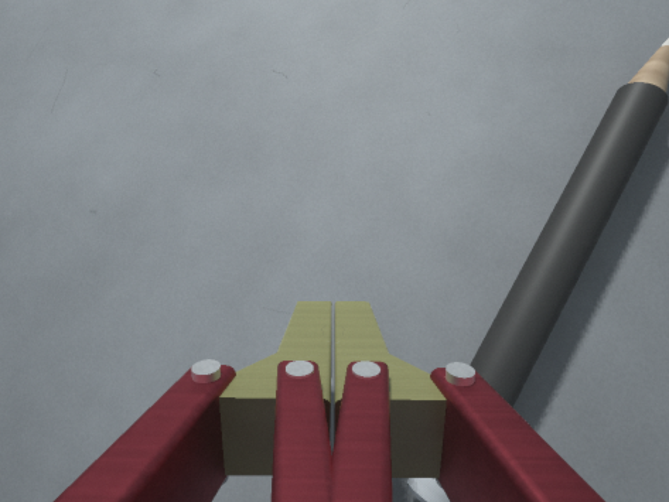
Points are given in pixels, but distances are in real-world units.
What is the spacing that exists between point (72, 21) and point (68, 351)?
132mm

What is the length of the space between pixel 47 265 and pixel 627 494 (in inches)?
6.61

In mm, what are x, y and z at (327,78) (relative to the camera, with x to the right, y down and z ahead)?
(-2, -56, 140)

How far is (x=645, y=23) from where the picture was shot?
12.4 centimetres

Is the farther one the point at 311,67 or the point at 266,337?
the point at 311,67

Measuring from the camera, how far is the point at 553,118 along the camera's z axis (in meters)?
0.121

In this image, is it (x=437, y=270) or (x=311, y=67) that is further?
(x=311, y=67)

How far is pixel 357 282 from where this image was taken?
119 millimetres

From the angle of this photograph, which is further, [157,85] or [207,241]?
[157,85]

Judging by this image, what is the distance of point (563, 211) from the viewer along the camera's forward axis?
4.05 inches

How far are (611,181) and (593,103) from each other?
0.031 metres

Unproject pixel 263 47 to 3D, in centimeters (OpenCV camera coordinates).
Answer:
(-2.4, -7.0, 15.0)

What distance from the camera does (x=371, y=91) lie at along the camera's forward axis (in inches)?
5.34

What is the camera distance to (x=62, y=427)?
12.3 cm

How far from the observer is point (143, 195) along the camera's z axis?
0.141 m

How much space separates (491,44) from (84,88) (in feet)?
0.471

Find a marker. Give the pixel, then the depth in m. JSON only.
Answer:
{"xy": [566, 242], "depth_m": 0.099}

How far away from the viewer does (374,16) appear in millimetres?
144
